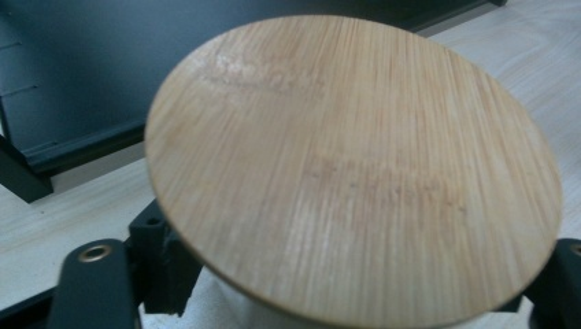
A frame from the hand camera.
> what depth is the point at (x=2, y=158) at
12.4 centimeters
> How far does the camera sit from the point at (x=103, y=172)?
15.4 centimeters
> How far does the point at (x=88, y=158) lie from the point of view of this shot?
15.1 centimeters
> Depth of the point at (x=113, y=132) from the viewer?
15.4 centimeters
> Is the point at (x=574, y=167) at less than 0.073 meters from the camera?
Nope
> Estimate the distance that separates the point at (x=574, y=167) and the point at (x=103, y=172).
24.9 centimeters
